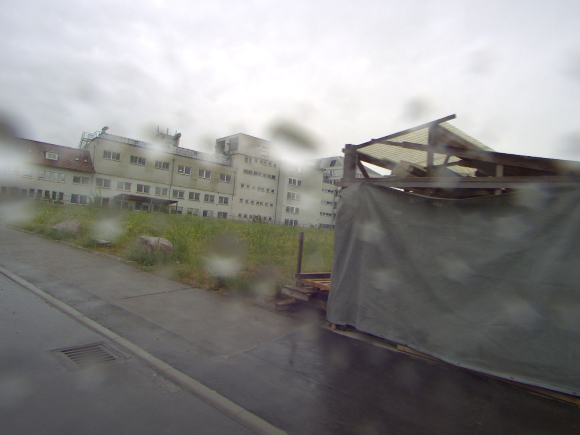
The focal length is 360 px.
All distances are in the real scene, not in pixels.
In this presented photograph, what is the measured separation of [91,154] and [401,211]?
70586 mm

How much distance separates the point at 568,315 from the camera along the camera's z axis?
3.39 m

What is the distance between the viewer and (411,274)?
14.2 feet

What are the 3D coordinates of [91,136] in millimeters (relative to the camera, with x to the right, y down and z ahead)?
(-36768, -14389, 65393)

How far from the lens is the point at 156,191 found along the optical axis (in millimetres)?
78742

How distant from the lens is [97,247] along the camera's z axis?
10.2 meters

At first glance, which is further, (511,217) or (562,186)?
(511,217)

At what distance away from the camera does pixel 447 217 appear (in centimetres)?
418

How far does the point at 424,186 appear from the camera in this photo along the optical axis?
434 cm

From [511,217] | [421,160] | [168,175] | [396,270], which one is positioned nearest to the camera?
[511,217]

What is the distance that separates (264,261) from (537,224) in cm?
675

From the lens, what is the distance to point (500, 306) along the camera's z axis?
3.72 metres

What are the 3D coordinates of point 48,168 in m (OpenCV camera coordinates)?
(-38.97, -7.58, 56.50)

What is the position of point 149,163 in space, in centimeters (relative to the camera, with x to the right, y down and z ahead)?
(-2654, -983, 6712)

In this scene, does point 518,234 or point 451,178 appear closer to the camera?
point 518,234

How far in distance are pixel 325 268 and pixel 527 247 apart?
641 centimetres

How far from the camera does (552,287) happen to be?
345cm

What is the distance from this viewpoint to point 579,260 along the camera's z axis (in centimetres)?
337

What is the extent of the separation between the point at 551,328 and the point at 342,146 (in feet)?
10.1

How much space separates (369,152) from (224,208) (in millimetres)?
74574

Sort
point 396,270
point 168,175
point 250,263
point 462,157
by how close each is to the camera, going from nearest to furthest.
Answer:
1. point 462,157
2. point 396,270
3. point 250,263
4. point 168,175

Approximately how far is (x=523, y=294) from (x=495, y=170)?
1.62 m

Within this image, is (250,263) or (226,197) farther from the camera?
(226,197)
